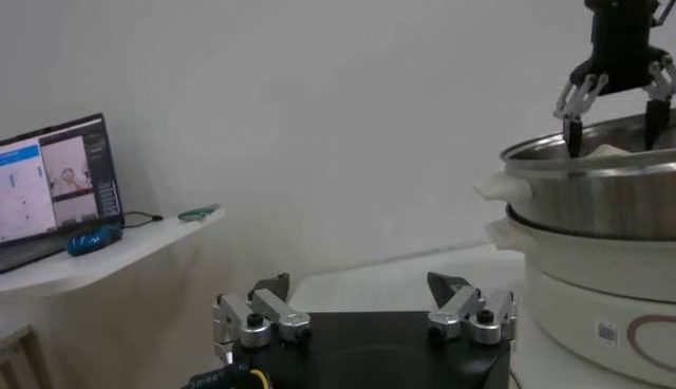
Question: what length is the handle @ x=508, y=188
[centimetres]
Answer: Approximately 5.9 cm.

